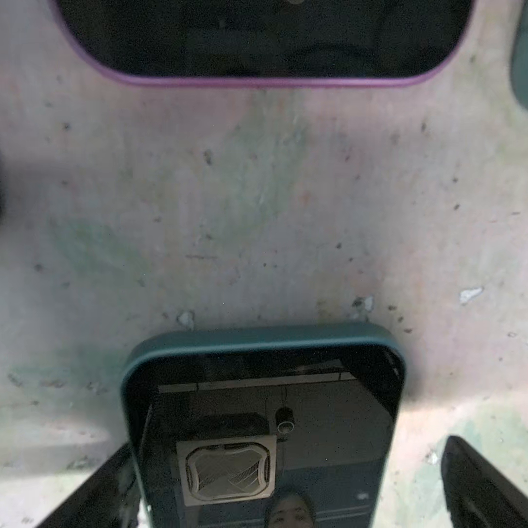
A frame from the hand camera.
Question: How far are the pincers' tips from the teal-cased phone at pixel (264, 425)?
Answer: Approx. 1.4 cm.

